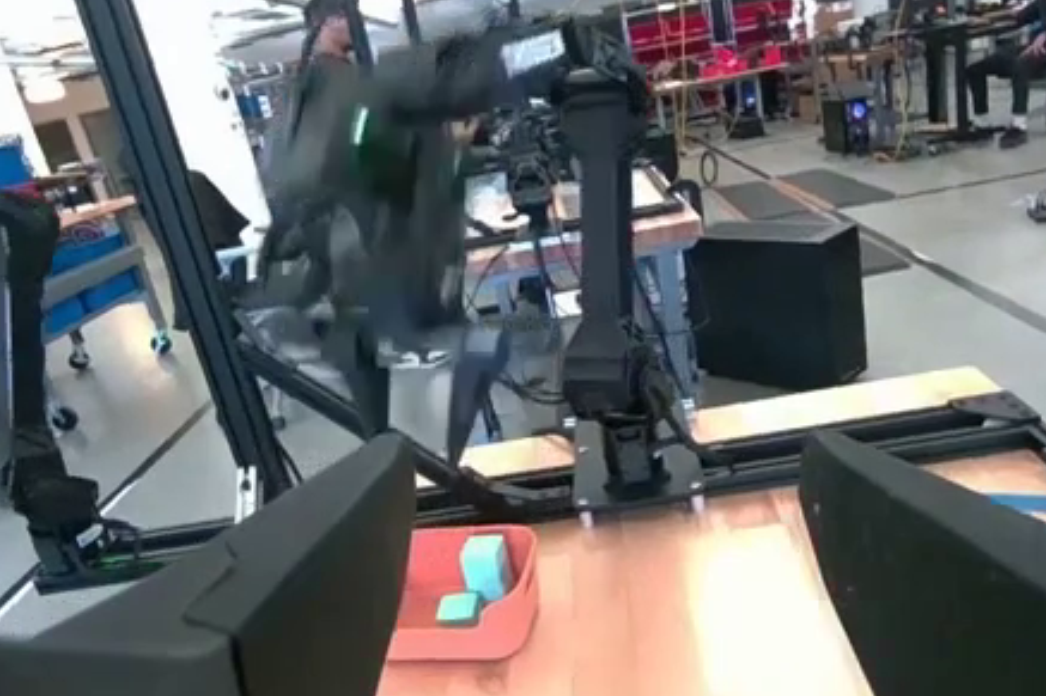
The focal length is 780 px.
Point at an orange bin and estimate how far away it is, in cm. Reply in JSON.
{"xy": [424, 642], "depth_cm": 58.4}
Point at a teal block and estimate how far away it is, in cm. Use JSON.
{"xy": [484, 556], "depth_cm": 60.7}
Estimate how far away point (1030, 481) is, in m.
0.66
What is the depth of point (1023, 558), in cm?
6.8
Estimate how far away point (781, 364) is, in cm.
263.4
